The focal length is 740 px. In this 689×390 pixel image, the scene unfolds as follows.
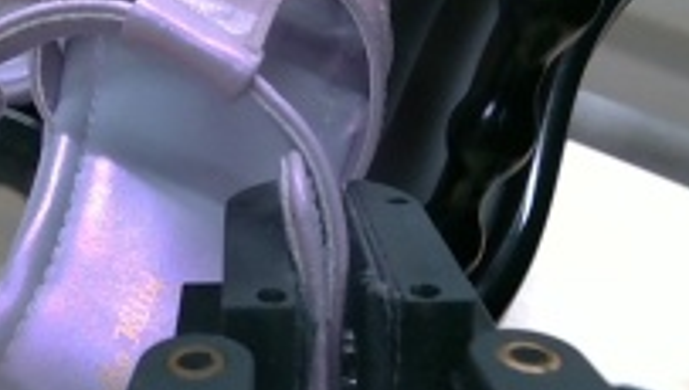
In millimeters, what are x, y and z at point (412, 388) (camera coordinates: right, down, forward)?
(7, 20, 79)

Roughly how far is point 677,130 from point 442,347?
194.0 centimetres

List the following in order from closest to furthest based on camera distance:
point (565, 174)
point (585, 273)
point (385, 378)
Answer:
point (385, 378) → point (585, 273) → point (565, 174)

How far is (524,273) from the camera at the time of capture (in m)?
0.20

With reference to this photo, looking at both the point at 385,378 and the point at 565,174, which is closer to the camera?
the point at 385,378

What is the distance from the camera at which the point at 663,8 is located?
5.512ft

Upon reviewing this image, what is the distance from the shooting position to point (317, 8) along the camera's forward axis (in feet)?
0.45

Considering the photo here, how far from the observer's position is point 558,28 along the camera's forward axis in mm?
129

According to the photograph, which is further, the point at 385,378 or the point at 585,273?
the point at 585,273

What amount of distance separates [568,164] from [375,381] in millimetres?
429

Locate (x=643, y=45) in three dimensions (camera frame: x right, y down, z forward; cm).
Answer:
(65.7, -33.3, 174.1)

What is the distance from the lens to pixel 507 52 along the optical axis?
136 mm

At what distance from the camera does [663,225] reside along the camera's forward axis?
45.7 centimetres

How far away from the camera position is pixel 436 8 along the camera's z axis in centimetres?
25.6

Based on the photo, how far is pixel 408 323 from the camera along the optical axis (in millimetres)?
78

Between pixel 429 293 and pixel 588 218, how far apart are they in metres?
0.39

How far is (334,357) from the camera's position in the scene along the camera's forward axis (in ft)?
0.28

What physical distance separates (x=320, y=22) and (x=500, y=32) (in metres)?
0.03

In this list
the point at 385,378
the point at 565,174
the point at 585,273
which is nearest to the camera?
the point at 385,378

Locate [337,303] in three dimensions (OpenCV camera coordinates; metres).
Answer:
(-0.001, 0.013, 0.089)

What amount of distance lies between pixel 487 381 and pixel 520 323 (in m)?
0.30

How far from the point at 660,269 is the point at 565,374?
383mm

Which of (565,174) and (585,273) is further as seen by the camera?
(565,174)
